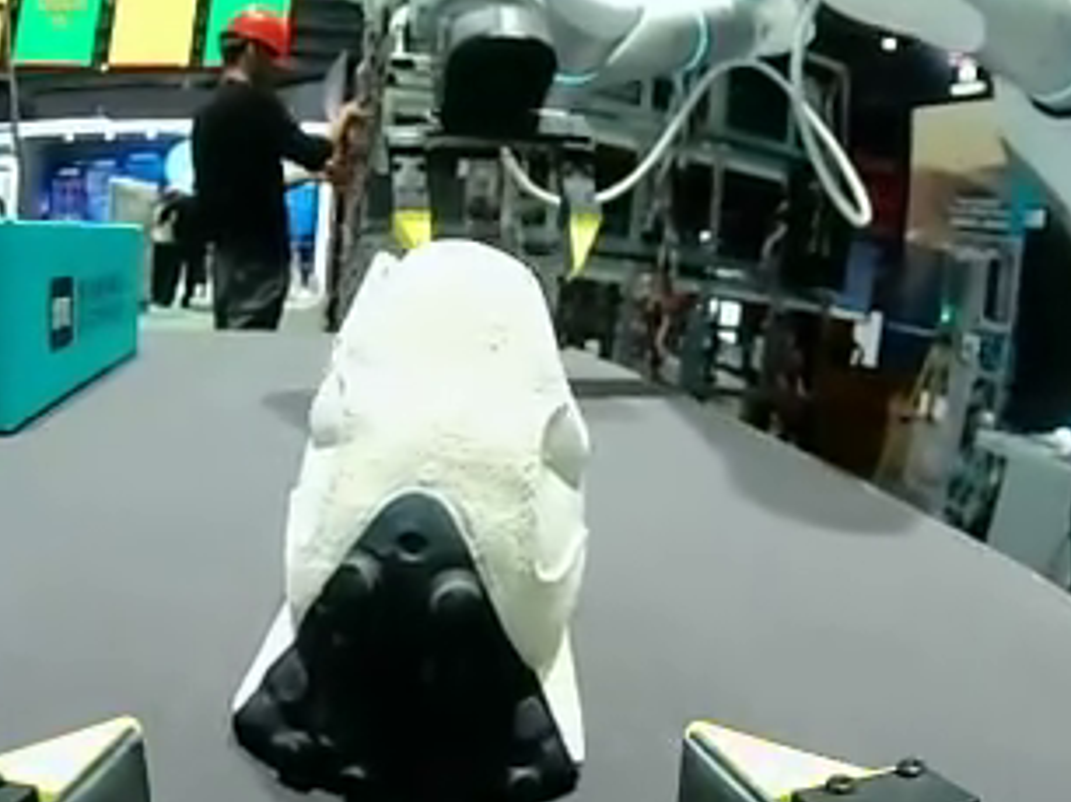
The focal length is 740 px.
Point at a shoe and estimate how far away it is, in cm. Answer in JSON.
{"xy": [414, 691], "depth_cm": 15.9}
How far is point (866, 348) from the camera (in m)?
3.70
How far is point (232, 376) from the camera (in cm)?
66.8
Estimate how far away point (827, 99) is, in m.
2.45
